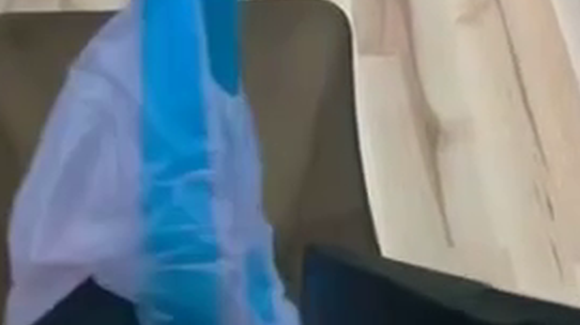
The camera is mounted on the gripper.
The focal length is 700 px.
Prompt: Can you see whether the blue strip near <200, 321> or pixel <373, 88> is farther from the camera? Answer in a sentence.
Response: Between pixel <373, 88> and the blue strip near <200, 321>, the one that lies farther from the camera is pixel <373, 88>.

Prompt: Measure the straight-line distance from pixel <178, 157> to the blue strip near <200, 321>. Answer in a sentence.
Response: The estimated distance from the blue strip near <200, 321> to pixel <178, 157> is 22 millimetres.

Prompt: What's the additional depth of pixel <386, 101> compared with pixel <168, 240>? Answer in a sentence.
Response: Taking pixel <168, 240> as the reference, pixel <386, 101> is farther away by 510 millimetres.

Prompt: Is pixel <574, 95> less than 400 millimetres away from where the picture was taken? True or false?
Response: false

Prompt: what depth is pixel <178, 157> at
Answer in a sentence.
Response: Along the camera's viewing axis, pixel <178, 157> is 90 millimetres out.

Prompt: Where along the depth axis is pixel <474, 272>, counting from the camera? Answer in a sentence.
Response: Pixel <474, 272> appears at a camera distance of 536 millimetres.

Prompt: What's the depth of pixel <317, 97> in this frame? Answer in a sentence.
Response: Pixel <317, 97> lies at roughly 344 millimetres from the camera.

